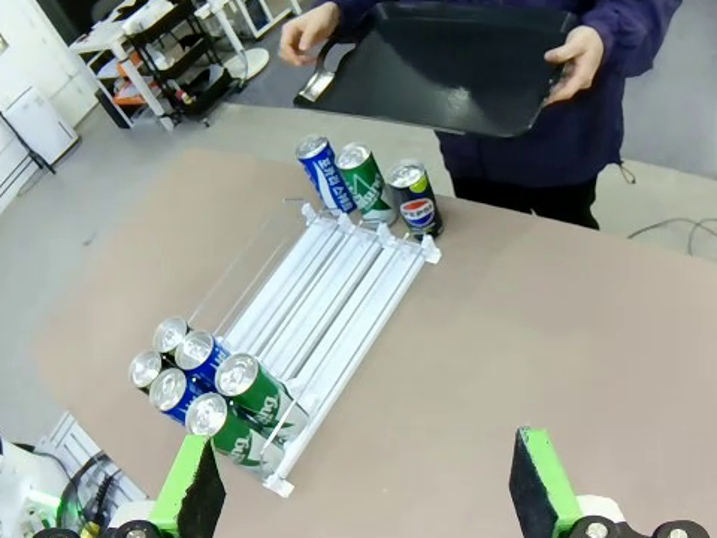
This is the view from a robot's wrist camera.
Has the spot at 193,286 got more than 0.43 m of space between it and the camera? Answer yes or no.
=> yes
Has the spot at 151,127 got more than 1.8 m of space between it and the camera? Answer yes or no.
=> yes
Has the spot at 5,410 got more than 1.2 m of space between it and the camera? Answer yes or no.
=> yes
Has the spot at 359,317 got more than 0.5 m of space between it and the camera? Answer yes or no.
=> yes
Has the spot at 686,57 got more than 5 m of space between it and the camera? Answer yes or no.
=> no
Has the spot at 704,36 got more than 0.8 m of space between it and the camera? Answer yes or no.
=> yes
